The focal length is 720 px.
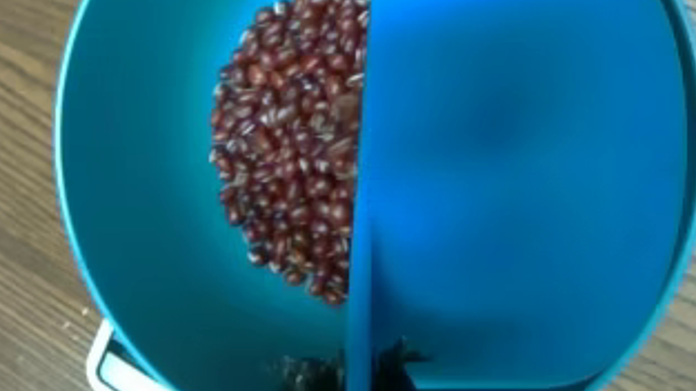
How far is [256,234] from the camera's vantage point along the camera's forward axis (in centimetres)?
24.1

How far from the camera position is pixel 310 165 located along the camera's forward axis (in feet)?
0.747

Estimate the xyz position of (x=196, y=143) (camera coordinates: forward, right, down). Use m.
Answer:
(0.238, -0.050, -0.017)

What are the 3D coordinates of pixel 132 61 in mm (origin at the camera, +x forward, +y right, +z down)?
(211, -63, -40)

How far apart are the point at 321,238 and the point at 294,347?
0.112ft

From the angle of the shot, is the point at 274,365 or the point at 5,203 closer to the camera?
the point at 274,365

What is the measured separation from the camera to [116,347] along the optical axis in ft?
0.961

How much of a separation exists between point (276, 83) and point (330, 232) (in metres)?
0.050

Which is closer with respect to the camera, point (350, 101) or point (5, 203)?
point (350, 101)

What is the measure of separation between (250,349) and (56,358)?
0.460 ft

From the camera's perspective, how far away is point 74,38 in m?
0.193

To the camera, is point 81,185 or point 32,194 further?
point 32,194

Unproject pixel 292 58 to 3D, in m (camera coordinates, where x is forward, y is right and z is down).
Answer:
(0.228, -0.018, -0.044)

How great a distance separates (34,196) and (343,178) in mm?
163

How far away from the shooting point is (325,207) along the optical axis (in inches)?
9.01

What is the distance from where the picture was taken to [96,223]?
20.3cm

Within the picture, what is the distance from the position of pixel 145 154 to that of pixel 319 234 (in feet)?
0.194

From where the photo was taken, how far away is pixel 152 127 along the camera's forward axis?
8.82 inches

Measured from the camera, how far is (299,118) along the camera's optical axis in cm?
22.7

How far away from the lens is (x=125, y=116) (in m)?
0.214
